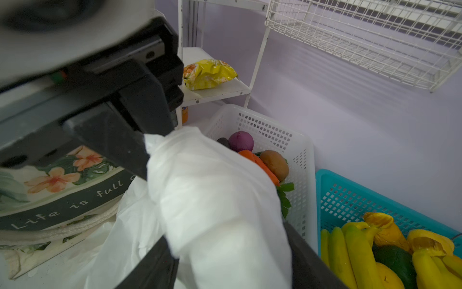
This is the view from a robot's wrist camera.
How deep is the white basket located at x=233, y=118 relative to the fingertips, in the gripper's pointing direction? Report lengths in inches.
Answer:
15.7 inches
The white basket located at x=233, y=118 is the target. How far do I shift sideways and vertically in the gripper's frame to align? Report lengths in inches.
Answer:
0.8 inches right, 3.1 inches down
